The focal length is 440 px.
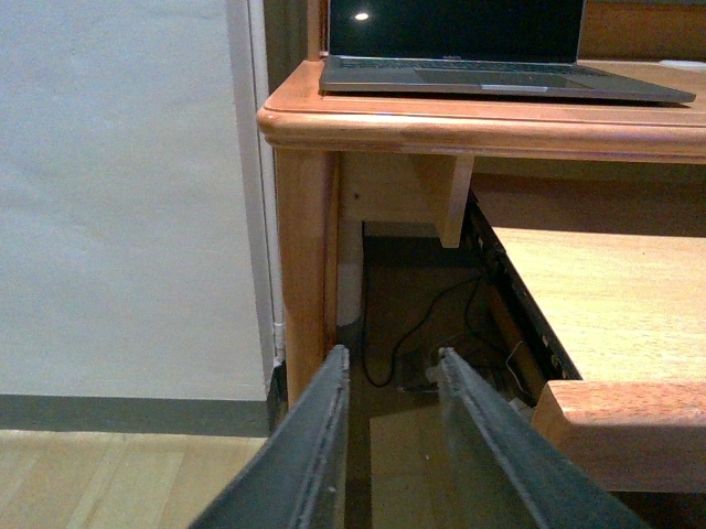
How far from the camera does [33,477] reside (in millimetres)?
837

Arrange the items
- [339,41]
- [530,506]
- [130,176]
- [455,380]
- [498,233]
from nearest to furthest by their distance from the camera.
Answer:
[530,506]
[455,380]
[498,233]
[339,41]
[130,176]

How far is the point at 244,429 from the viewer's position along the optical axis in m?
0.919

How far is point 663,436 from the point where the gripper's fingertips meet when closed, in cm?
12.2

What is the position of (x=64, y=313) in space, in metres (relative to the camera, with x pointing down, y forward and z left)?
(0.074, 0.758, 0.500)

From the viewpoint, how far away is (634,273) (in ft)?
0.914

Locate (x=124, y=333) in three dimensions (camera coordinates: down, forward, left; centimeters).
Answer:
(11.2, 78.6, 41.0)

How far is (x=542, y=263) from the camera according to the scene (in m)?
0.282

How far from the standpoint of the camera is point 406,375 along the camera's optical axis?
3.598 feet

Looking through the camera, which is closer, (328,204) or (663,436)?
(663,436)

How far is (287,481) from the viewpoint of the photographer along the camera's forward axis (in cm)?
6.3

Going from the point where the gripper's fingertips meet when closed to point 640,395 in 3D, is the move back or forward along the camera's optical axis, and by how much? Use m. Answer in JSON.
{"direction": "forward", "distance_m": 0.060}

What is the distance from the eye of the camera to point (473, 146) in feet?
0.970

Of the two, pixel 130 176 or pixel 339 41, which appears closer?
pixel 339 41

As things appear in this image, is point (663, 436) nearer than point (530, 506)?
No

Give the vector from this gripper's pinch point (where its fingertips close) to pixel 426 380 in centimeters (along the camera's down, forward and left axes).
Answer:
(24.9, 98.2, -17.3)

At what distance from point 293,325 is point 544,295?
224mm

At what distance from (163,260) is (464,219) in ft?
1.742

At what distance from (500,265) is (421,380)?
33.15 inches

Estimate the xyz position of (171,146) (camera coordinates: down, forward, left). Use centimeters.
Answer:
(-17.5, 61.3, 25.3)

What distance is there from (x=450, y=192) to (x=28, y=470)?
38.62 inches

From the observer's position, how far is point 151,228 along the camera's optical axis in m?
0.675

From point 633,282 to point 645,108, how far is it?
0.160 m

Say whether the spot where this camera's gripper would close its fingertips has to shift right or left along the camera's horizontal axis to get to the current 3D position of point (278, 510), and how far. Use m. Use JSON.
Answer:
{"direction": "left", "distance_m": 0.019}

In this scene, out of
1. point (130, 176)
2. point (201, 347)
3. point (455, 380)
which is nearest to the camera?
point (455, 380)

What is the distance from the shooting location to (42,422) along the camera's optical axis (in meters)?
0.911

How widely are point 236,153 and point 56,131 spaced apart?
0.795ft
